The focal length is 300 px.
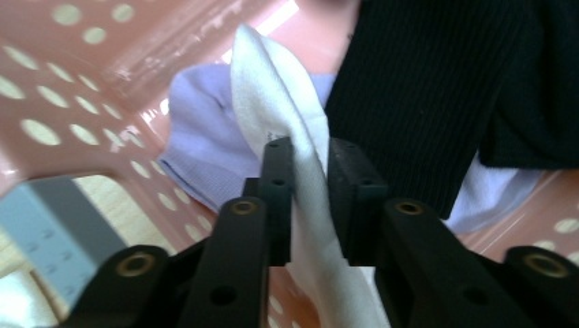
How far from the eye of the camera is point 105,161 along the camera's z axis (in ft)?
0.303

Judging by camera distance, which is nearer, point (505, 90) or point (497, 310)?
point (497, 310)

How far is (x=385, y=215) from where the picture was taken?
74mm

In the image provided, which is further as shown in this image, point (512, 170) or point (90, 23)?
point (512, 170)

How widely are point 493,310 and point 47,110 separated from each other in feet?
0.380

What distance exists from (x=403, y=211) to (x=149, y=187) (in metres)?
0.085

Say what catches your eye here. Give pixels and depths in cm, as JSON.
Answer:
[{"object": "black sock", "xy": [425, 89], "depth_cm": 13.6}, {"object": "lilac sock", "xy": [200, 145], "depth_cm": 13.9}]

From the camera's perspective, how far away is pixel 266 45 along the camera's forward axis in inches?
4.73

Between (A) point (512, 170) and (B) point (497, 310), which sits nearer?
(B) point (497, 310)

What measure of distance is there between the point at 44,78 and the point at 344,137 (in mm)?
117

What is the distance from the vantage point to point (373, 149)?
0.142 meters

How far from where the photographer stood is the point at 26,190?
6.2 cm

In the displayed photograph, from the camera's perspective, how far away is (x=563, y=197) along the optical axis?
0.474ft

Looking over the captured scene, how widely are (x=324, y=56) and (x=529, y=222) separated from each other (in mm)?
131

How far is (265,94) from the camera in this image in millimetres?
108

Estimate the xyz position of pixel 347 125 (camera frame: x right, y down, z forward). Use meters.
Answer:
(0.028, -0.019, 0.143)

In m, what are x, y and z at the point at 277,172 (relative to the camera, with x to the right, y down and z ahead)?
(-0.003, 0.002, 0.083)

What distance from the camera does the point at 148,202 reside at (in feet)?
0.321
